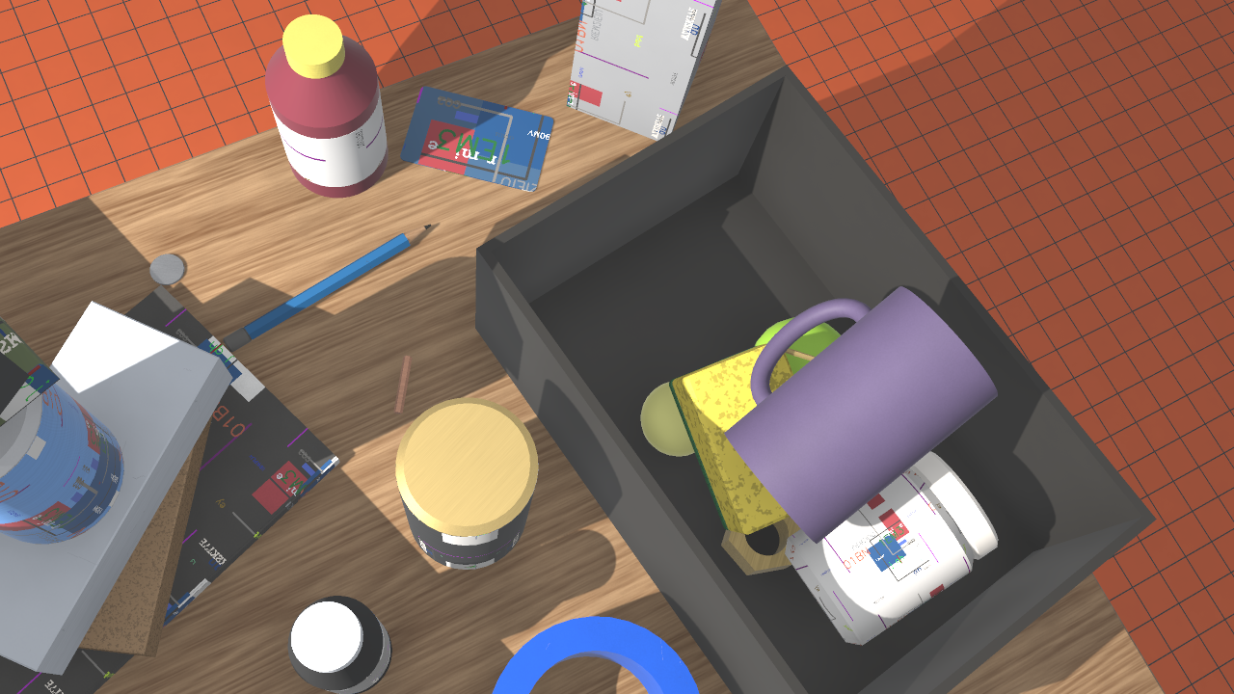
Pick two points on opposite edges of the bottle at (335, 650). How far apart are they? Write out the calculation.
Physical size ≈ 4.1 cm
Endpoints: (306, 680), (372, 614)
Size in the image = √((372 − 306)² + (680 − 614)²) = 93 px
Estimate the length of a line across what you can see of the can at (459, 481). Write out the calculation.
Physical size ≈ 6.5 cm
Endpoints: (395, 464), (531, 500)
Size in the image = √((531 − 395)² + (500 − 464)²) = 141 px
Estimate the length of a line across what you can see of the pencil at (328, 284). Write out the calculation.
Physical size ≈ 13.7 cm
Endpoints: (227, 345), (430, 223)
Size in the image = √((430 − 227)² + (345 − 223)²) = 237 px
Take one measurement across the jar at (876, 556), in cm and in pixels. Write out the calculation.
Physical size ≈ 9.5 cm
Endpoints: (815, 598), (970, 492)
Size in the image = √((970 − 815)² + (598 − 492)²) = 188 px
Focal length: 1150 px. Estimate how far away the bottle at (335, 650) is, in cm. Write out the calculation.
Distance from the camera = focal length × physical size / size in the image = 1150 × 4.1 / 93 = 50.7 cm
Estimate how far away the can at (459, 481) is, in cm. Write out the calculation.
Distance from the camera = focal length × physical size / size in the image = 1150 × 6.5 / 141 = 53.0 cm
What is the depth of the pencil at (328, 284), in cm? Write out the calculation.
Distance from the camera = focal length × physical size / size in the image = 1150 × 13.7 / 237 = 66.5 cm
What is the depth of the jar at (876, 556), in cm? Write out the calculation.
Distance from the camera = focal length × physical size / size in the image = 1150 × 9.5 / 188 = 58.1 cm
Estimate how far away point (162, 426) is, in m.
0.572
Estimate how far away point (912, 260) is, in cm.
61.6
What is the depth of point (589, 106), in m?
0.726
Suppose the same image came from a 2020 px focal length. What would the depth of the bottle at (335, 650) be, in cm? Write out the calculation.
Distance from the camera = focal length × physical size / size in the image = 2020 × 4.1 / 93 = 89.1 cm
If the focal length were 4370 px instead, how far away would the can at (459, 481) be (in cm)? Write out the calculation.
Distance from the camera = focal length × physical size / size in the image = 4370 × 6.5 / 141 = 201.5 cm
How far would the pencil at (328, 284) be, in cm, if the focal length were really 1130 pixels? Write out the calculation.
Distance from the camera = focal length × physical size / size in the image = 1130 × 13.7 / 237 = 65.3 cm
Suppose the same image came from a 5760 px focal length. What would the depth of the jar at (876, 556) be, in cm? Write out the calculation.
Distance from the camera = focal length × physical size / size in the image = 5760 × 9.5 / 188 = 291.1 cm
